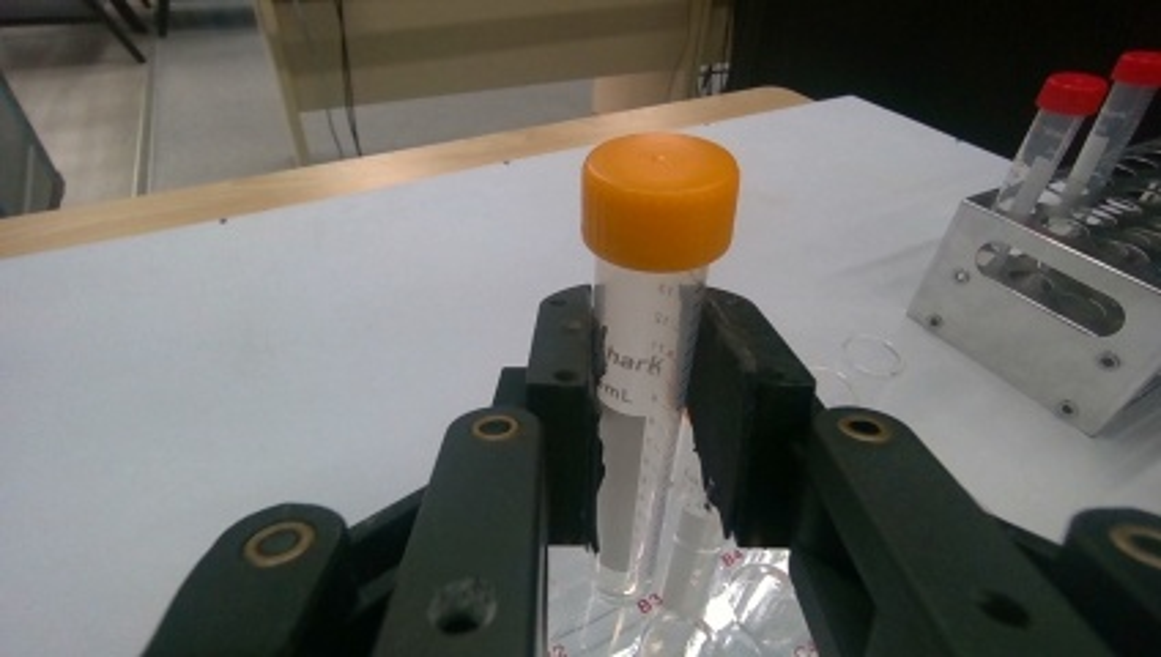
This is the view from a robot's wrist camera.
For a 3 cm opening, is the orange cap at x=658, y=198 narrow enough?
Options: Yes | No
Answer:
Yes
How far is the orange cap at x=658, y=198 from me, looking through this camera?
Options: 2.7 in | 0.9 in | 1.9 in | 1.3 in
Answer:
2.7 in
